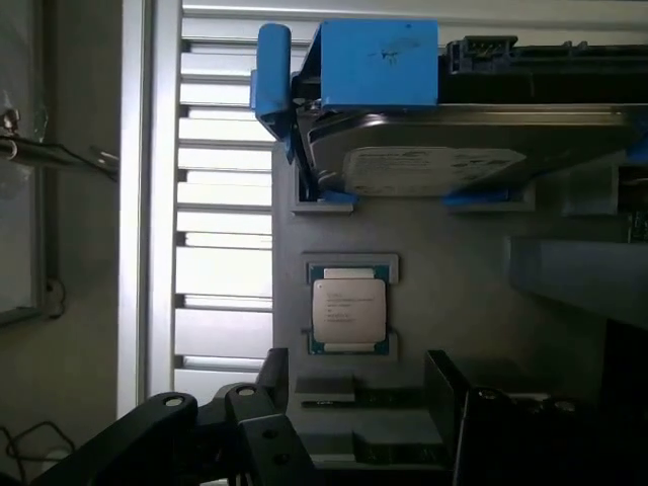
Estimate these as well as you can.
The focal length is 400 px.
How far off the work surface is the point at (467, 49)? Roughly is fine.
151 mm
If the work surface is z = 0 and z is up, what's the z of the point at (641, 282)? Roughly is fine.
110 mm
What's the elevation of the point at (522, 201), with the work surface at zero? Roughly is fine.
35 mm
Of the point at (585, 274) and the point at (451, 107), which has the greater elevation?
the point at (451, 107)
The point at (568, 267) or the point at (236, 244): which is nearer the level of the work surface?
the point at (236, 244)
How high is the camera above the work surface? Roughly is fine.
246 mm
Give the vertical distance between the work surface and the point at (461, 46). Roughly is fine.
150 mm
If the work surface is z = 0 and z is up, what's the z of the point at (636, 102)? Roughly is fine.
148 mm
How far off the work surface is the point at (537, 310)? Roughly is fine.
0 mm
